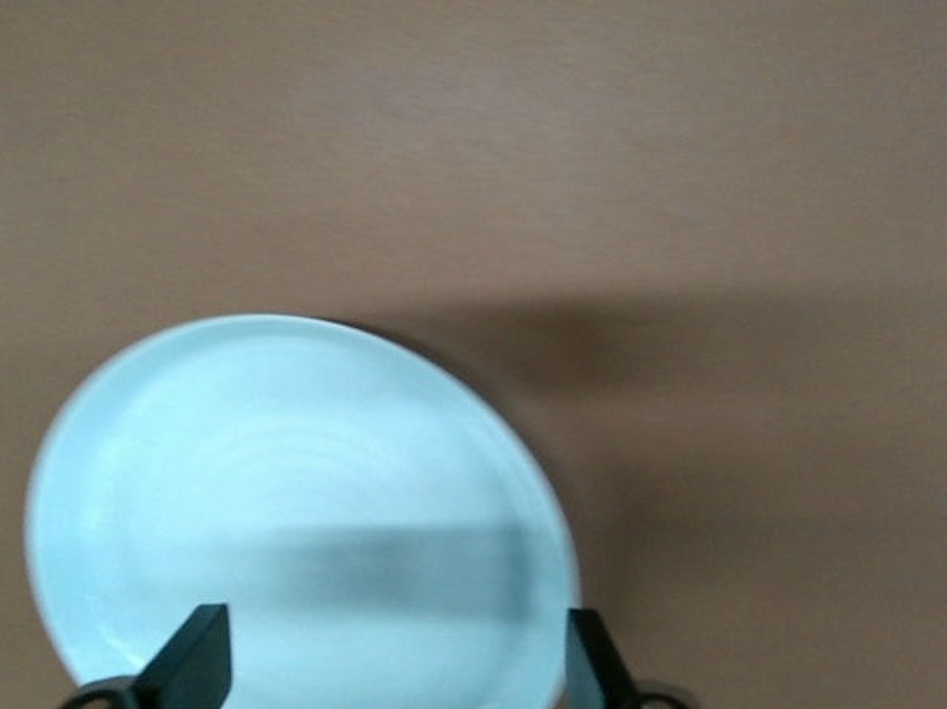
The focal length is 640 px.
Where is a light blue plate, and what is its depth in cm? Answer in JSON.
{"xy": [286, 469], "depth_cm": 21.7}
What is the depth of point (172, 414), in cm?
21.8
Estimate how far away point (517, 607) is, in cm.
21.5
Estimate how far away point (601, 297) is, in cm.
19.2
